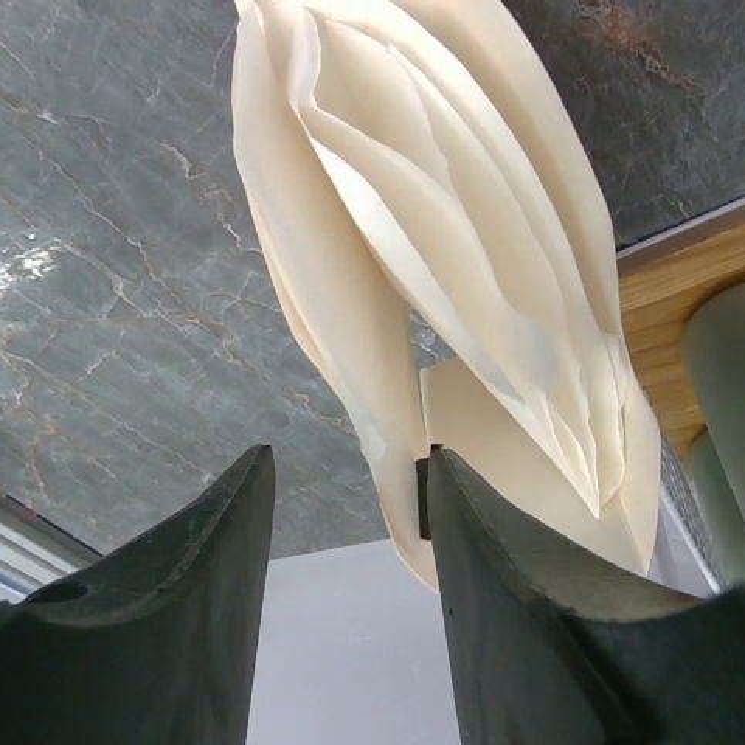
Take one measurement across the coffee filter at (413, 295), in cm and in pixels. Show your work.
Physical span ≈ 7.7 cm
Endpoints: (291, 331), (613, 237)
Span in the image = √((613 - 291)² + (331 - 237)²) = 335 px
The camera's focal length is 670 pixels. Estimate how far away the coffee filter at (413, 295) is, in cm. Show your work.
Distance = focal length · physical span / span in the image = 670 · 7.7 / 335 = 15.4 cm
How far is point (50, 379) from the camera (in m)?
0.317
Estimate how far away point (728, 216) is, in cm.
23.4
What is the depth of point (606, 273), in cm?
15.2
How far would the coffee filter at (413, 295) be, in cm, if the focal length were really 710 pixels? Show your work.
Distance = focal length · physical span / span in the image = 710 · 7.7 / 335 = 16.3 cm
